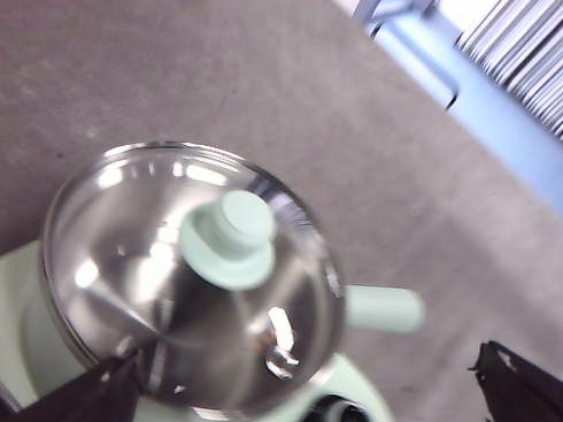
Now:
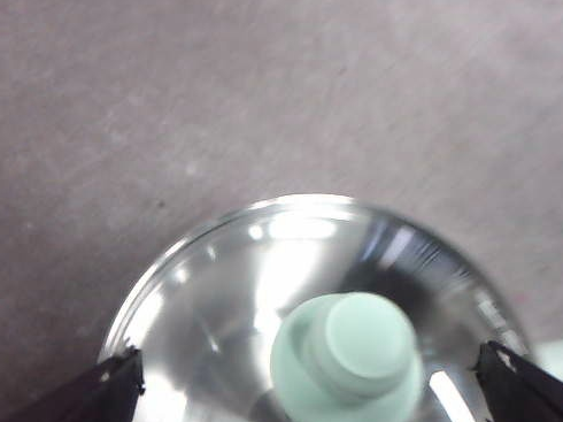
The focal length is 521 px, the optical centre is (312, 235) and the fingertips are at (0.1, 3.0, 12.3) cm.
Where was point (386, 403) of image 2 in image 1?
[249, 263]
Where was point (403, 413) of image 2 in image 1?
[258, 273]
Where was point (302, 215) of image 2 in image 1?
[204, 161]
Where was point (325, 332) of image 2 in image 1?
[222, 205]
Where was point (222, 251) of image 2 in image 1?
[141, 170]
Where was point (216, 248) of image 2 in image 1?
[138, 167]
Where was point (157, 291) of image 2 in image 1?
[91, 184]
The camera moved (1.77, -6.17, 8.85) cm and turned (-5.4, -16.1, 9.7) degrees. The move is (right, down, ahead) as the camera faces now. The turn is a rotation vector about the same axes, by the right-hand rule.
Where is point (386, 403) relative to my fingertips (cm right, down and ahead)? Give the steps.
In image 1: (249, 263)
Lens distortion: small
With the camera's turn undone = (249, 263) rotated by (5.4, 16.1, -9.7) degrees = (397, 212)
Disparity in y = 212 - 403 = -191 px
Pixels from centre = 212 - 235 = -23 px
Depth = (focal length * move down - pixels from centre * move ahead) / disparity = (521 * (-6.17) - (-23) * 8.85) / (-191) = (-3214.57 - (-203.55)) / (-191) = -3011.02 / (-191) = 15.8 cm
Right of the camera = (x - centre x) * depth / focal length = (386 - 312) * 15.8 / 521 = 2.2 cm
Down from the camera = (y - centre y) * depth / focal length = (403 - 235) * 15.8 / 521 = 5.1 cm
From the fingertips = (right, down, depth) - fingertips = (2.2, 5.1, 15.8) - (0.1, 3.0, 12.3) = (2.1, 2.1, 3.5) cm
Between the fingers? no
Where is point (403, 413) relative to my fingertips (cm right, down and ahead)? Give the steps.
In image 1: (258, 273)
Lens distortion: small
With the camera's turn undone = (258, 273) rotated by (5.4, 16.1, -9.7) degrees = (408, 220)
Disparity in y = 220 - 413 = -193 px
Pixels from centre = 220 - 235 = -15 px
Depth = (focal length * move down - pixels from centre * move ahead) / disparity = (521 * (-6.17) - (-15) * 8.85) / (-193) = (-3214.57 - (-132.75)) / (-193) = -3081.82 / (-193) = 16.0 cm
Right of the camera = (x - centre x) * depth / focal length = (403 - 312) * 16.0 / 521 = 2.8 cm
Down from the camera = (y - centre y) * depth / focal length = (413 - 235) * 16.0 / 521 = 5.5 cm
From the fingertips = (right, down, depth) - fingertips = (2.8, 5.5, 16.0) - (0.1, 3.0, 12.3) = (2.7, 2.5, 3.7) cm
Between the fingers? no
